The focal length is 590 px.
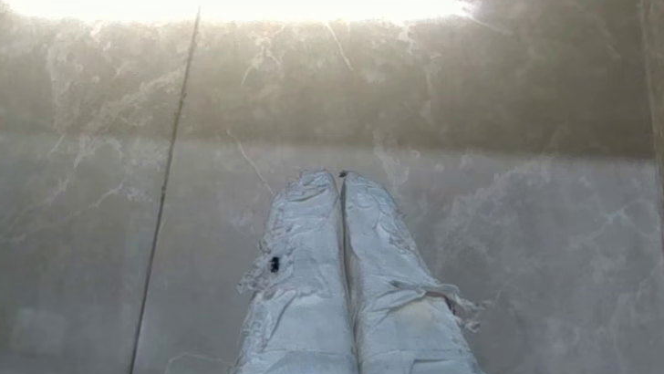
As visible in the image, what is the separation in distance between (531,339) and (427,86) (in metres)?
0.306

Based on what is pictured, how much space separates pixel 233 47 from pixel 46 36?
0.253 m

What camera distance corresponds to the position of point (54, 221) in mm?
661

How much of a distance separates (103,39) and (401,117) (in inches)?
15.37

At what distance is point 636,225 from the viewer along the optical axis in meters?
0.644

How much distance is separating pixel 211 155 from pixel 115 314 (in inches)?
8.14

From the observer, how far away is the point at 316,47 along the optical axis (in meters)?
0.730

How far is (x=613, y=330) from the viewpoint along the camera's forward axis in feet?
1.969

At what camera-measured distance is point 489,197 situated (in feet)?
2.167

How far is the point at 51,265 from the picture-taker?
640mm

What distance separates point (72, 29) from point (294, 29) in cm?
29.0

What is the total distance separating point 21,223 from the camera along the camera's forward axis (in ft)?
2.170

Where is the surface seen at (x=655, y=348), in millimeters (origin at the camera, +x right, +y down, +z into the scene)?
(312, 157, 593)

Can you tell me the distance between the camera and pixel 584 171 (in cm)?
67.0

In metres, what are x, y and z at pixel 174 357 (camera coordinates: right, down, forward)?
(-0.164, 0.176, 0.596)

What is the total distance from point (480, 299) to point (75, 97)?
53.2 cm

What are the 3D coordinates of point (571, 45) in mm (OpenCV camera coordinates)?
(279, -165, 737)

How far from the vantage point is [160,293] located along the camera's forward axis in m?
0.623
